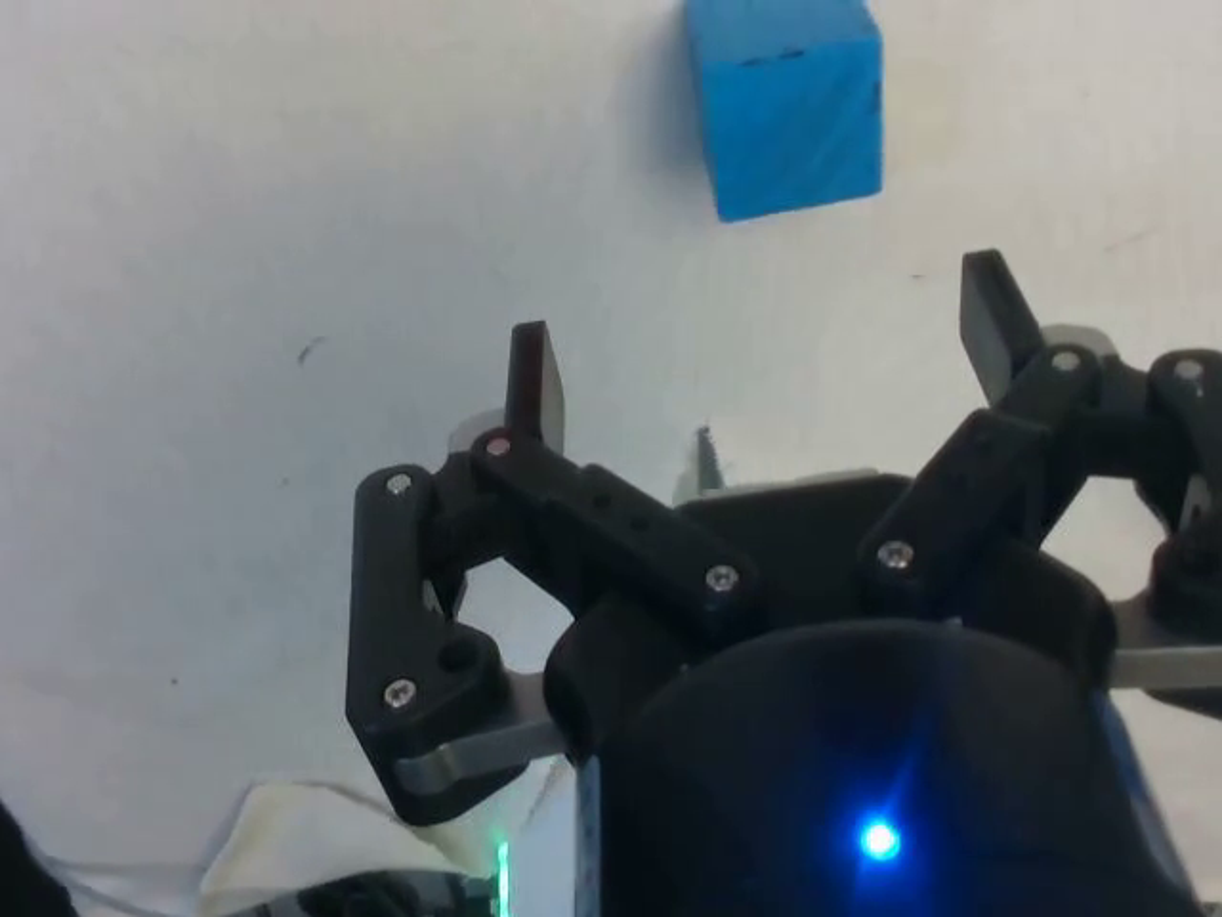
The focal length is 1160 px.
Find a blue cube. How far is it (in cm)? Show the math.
Location: (783, 100)
Edges: (701, 110), (883, 110)
Apparent size = 883 - 701 = 182 px
True size ~ 5.1 cm
Distance from the camera = focal length * true size / apparent size = 1160 * 5.1 / 182 = 32.5 cm
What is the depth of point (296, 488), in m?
0.481
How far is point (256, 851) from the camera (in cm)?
64.0
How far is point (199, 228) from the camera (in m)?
0.400
